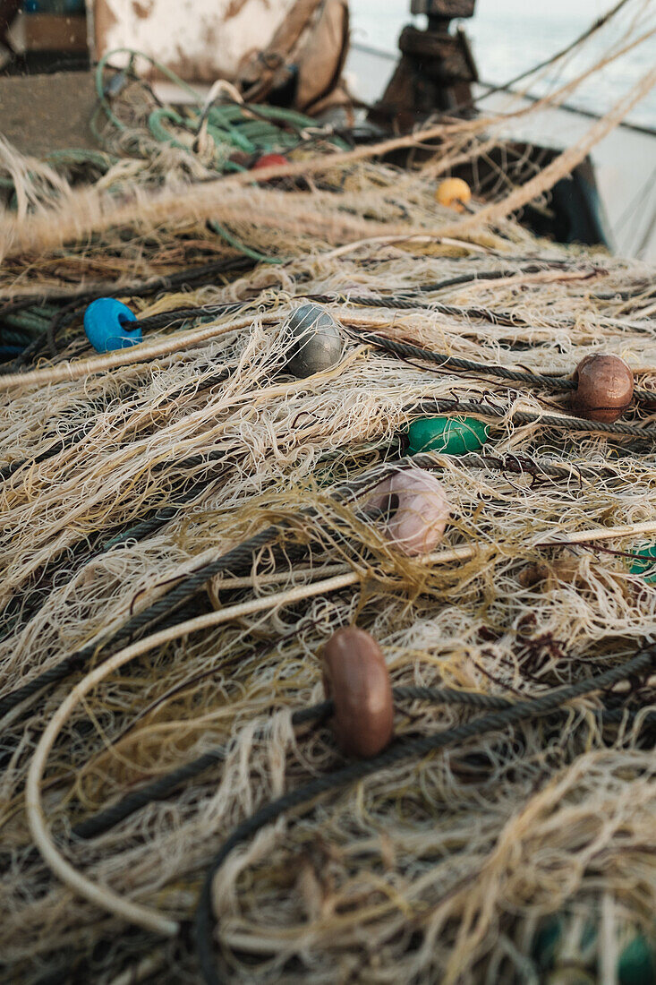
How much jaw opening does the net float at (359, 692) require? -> About 5 cm.
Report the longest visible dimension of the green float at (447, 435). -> About 8 cm.
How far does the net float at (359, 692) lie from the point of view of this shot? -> About 72 cm.
